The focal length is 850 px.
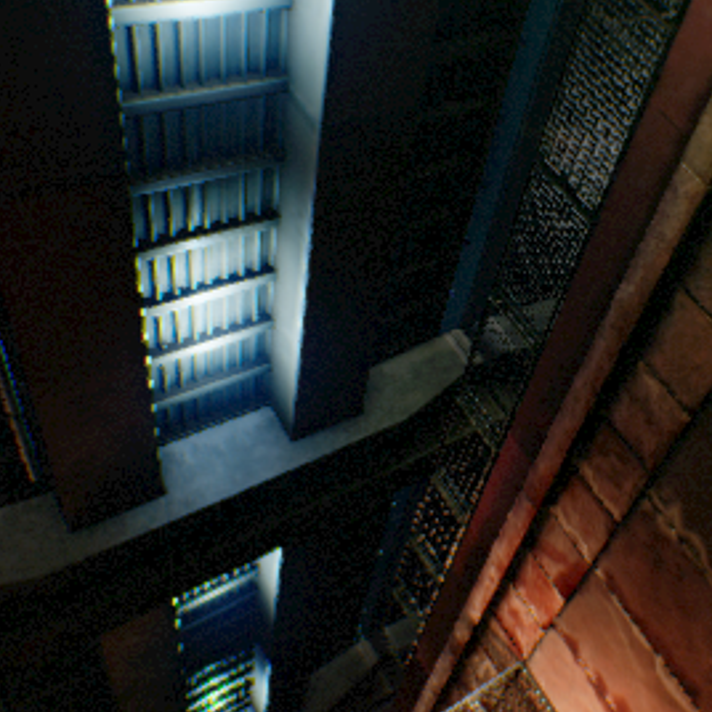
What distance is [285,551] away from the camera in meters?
29.5

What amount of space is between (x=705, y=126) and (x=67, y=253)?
11.5m

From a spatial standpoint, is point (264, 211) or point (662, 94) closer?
point (662, 94)

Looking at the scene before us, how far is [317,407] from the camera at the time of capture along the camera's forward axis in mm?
23385

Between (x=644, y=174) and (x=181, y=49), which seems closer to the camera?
(x=644, y=174)

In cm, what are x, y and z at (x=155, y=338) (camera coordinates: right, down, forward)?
(-427, -46, 2079)

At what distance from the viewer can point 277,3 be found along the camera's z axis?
14.8 m

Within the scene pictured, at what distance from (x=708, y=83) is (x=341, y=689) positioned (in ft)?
143

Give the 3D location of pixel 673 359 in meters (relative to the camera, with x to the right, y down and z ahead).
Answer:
(3.34, 0.05, 8.49)

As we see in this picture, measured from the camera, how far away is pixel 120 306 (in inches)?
670

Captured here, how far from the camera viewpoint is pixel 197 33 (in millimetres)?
15089

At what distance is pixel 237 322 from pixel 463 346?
777 cm

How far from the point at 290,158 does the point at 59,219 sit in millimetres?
4590

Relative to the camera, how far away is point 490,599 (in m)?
14.4

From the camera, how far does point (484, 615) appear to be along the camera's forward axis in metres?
15.1

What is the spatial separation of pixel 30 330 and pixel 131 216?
282 cm

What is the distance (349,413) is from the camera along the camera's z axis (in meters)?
24.5

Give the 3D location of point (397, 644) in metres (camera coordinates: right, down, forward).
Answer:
(2.61, 15.38, 47.38)

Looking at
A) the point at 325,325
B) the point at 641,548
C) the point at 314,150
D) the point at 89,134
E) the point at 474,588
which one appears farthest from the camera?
the point at 325,325

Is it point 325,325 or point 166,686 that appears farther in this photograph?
point 166,686

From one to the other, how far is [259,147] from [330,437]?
919cm

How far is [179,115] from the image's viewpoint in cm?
1628

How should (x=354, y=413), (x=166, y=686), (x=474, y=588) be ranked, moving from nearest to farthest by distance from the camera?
(x=474, y=588)
(x=354, y=413)
(x=166, y=686)
